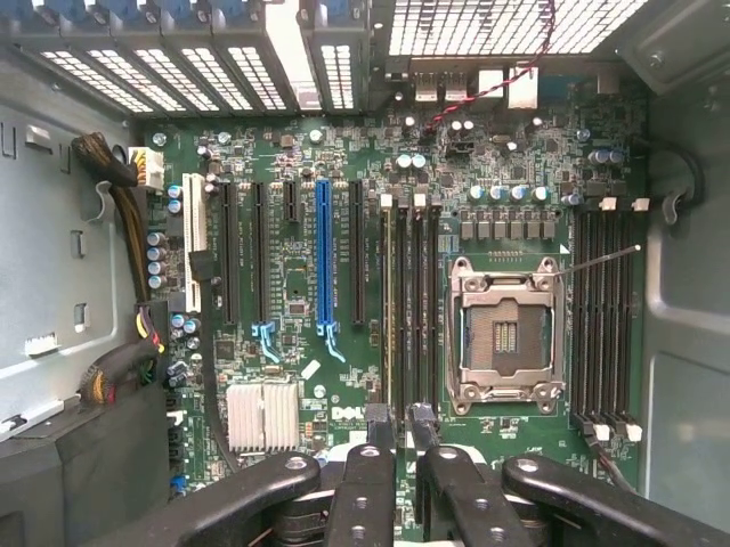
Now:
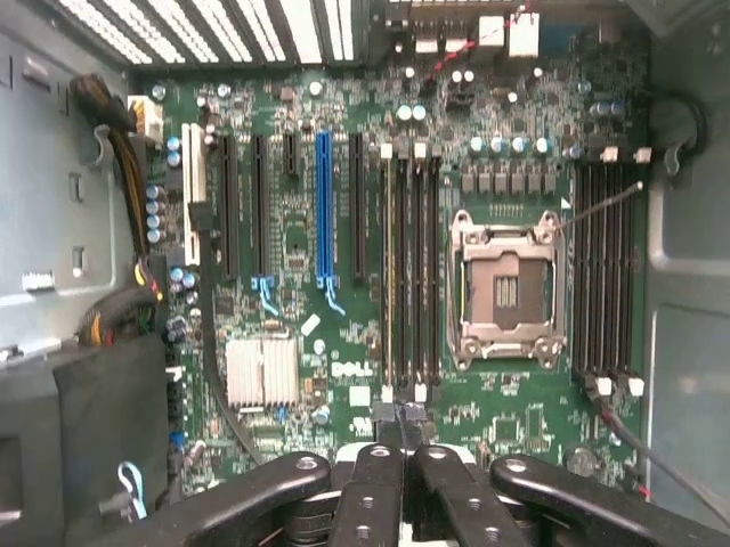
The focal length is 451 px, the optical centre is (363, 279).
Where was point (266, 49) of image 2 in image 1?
[265, 99]
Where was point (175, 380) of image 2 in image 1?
[176, 424]
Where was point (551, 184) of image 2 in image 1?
[550, 230]
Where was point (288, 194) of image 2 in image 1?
[288, 240]
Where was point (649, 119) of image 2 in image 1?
[648, 166]
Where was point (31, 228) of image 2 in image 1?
[33, 293]
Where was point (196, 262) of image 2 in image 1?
[197, 309]
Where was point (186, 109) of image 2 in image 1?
[187, 156]
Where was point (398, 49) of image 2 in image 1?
[398, 98]
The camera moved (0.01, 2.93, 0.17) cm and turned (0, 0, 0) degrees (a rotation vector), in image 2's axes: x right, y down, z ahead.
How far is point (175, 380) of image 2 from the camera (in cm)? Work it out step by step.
Match in image 1: (176, 424)
Lens distortion: small
Without the rotation = (176, 424) rotated by (0, 0, 0) degrees = (176, 424)
Shift in y = 424 − 380 = 44 px
Pixels from centre = 424 − 279 = 145 px
Depth = (focal length × move down − pixels from centre × move ahead) / shift = (451 × 2.93 − 145 × 0.17) / 44 = (1321.43 − 24.65) / 44 = 1296.78 / 44 = 29.5 cm
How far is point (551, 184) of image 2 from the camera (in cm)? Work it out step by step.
Match in image 1: (550, 230)
Lens distortion: small
Without the rotation = (550, 230) rotated by (0, 0, 0) degrees = (550, 230)
Shift in y = 230 − 184 = 46 px
Pixels from centre = 230 − 279 = -49 px
Depth = (focal length × move down − pixels from centre × move ahead) / shift = (451 × 2.93 − (-49) × 0.17) / 46 = (1321.43 − (-8.33)) / 46 = 1329.76 / 46 = 28.9 cm
